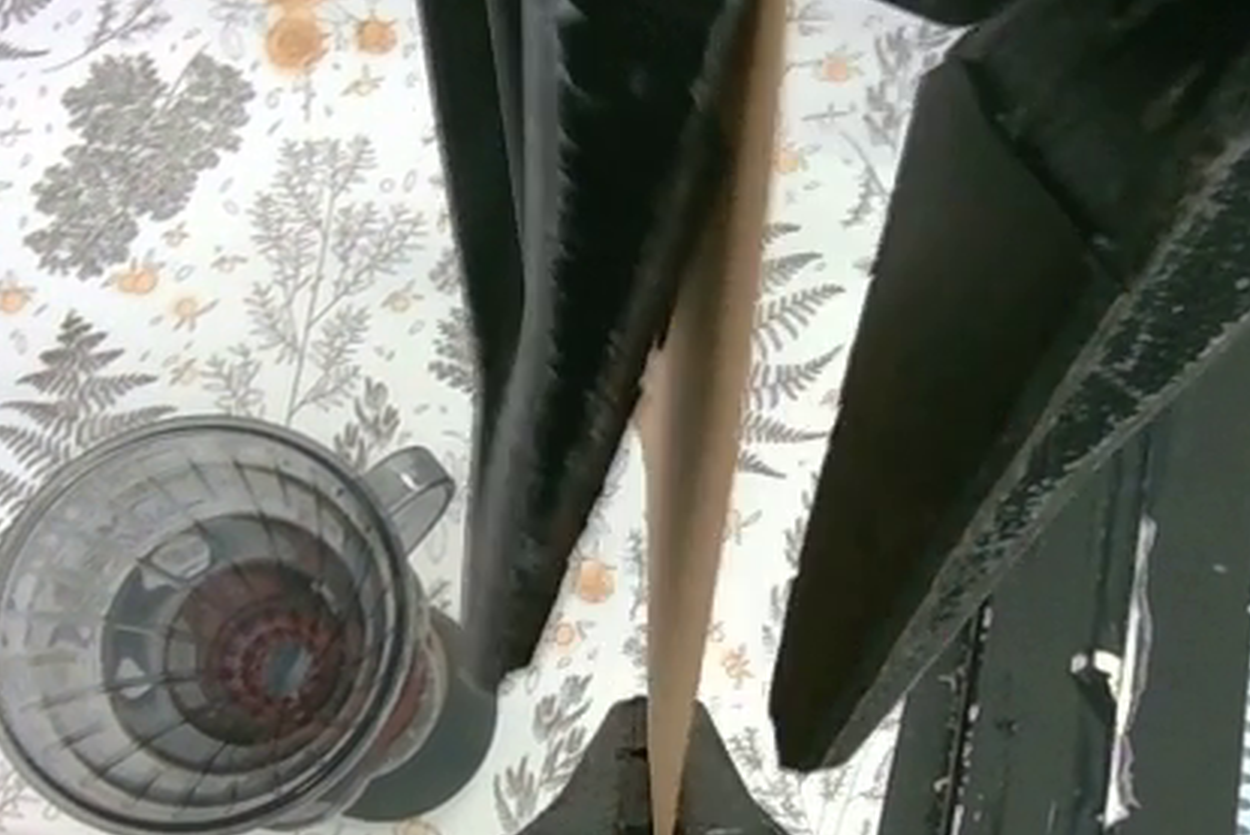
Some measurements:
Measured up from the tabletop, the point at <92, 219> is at 0.000 m.
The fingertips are 0.337 m off the tabletop.
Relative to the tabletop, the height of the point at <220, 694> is 0.143 m.
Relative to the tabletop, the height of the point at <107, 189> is 0.000 m.
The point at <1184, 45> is 0.419 m above the tabletop.
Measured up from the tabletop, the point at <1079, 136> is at 0.408 m.
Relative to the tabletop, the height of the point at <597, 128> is 0.422 m.
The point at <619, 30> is 0.427 m above the tabletop.
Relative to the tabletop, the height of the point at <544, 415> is 0.404 m.
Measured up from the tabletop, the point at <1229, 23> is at 0.422 m.
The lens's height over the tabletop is 0.486 m.
